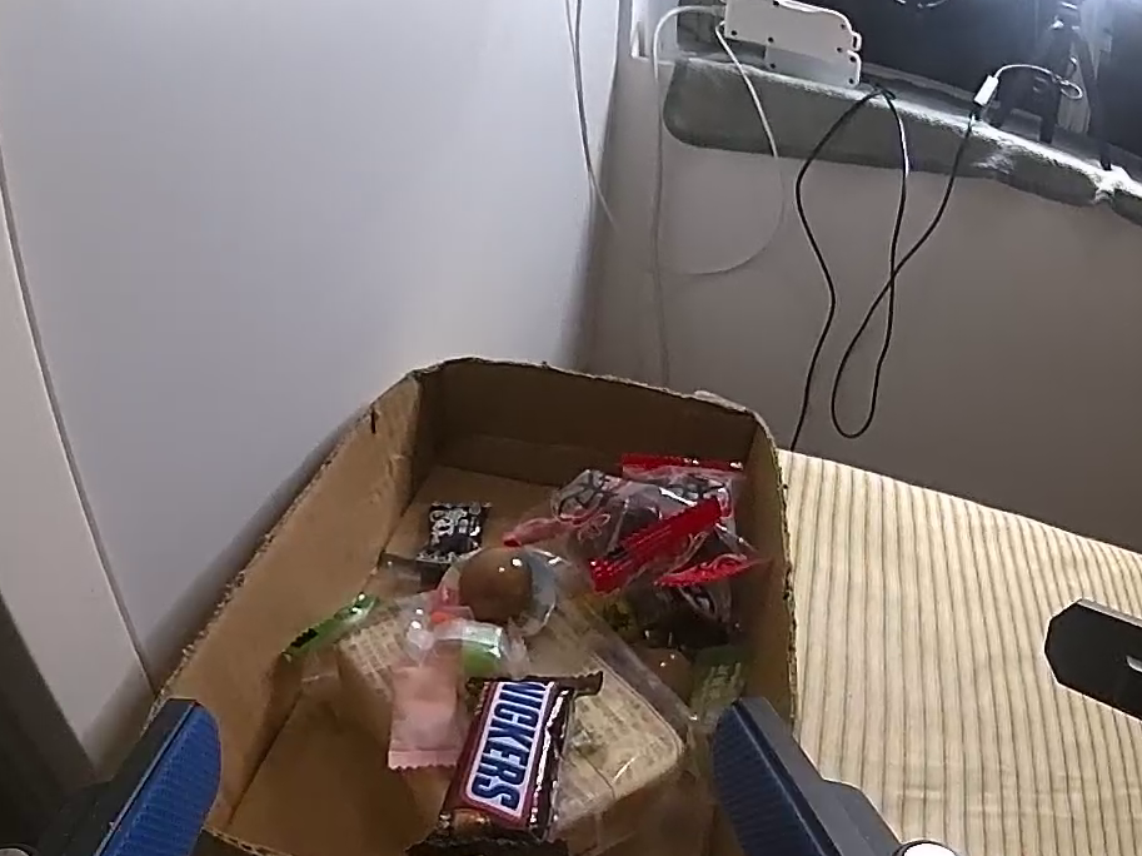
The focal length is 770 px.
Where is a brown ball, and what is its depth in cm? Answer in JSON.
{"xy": [498, 582], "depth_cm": 25.3}
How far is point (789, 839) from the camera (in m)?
0.080
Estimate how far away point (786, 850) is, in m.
0.081
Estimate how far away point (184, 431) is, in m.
0.234
